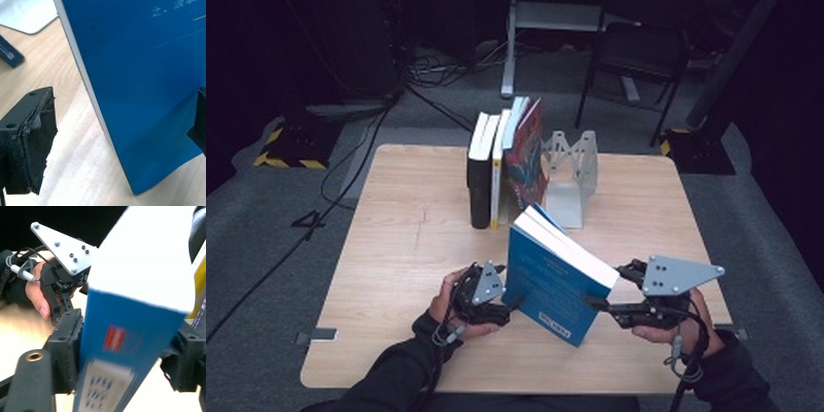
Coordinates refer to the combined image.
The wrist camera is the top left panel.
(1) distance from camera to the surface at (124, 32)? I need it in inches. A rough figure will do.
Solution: 3 in
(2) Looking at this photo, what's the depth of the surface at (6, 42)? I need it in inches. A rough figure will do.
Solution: 8 in
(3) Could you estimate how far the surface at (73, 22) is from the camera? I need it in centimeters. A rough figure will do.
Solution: 7 cm
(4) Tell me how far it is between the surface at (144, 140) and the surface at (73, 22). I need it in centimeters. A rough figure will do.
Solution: 6 cm
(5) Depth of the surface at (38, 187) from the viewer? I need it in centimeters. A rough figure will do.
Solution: 8 cm
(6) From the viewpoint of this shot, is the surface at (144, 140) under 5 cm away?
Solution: No
